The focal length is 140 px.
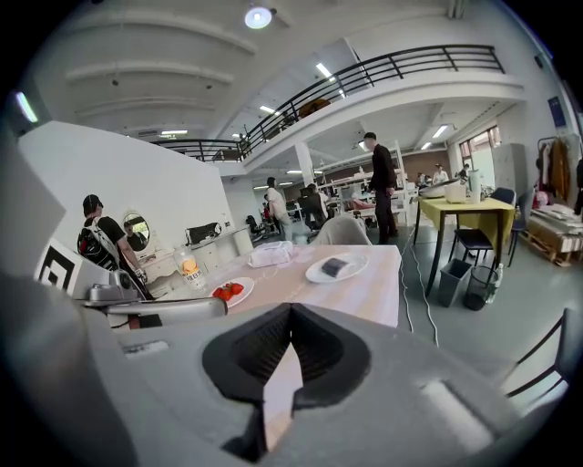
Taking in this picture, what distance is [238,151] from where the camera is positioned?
4.181 meters

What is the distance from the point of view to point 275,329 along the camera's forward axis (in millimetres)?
81

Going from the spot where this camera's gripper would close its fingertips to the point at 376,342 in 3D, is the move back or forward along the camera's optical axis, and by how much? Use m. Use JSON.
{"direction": "back", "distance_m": 0.058}

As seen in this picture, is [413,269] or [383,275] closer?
[383,275]

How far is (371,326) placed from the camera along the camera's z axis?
6.2 centimetres

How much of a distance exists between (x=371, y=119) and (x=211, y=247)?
4056 millimetres

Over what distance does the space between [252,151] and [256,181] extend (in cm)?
135.2

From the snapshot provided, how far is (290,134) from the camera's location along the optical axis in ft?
9.558

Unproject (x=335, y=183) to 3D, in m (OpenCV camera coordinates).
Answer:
(0.949, -1.113, 2.906)

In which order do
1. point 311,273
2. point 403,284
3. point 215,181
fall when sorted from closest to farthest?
point 311,273, point 403,284, point 215,181

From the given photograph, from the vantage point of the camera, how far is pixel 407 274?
1.167 meters

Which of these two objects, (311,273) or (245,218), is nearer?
(311,273)

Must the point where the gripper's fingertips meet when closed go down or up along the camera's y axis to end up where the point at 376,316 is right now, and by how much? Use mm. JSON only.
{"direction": "down", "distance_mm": 84}

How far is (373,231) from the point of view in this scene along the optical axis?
9.130ft

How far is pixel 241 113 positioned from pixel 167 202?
444.5 centimetres

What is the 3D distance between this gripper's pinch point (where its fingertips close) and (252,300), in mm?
254

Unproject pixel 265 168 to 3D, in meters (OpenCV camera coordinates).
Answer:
(-0.954, -2.245, 4.423)

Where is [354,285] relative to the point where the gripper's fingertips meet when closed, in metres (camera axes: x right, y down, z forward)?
(0.141, 0.061, 0.168)

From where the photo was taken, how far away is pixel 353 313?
0.208m

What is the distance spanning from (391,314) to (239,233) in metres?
2.368

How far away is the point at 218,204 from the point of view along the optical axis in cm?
229.5

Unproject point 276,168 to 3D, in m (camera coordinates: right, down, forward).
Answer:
(-0.595, -2.313, 4.587)

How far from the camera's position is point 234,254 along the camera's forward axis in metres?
2.380

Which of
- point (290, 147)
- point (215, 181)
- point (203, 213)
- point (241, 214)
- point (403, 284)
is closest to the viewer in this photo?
point (403, 284)

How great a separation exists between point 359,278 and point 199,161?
290.7cm

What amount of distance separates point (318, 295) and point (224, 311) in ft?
0.703
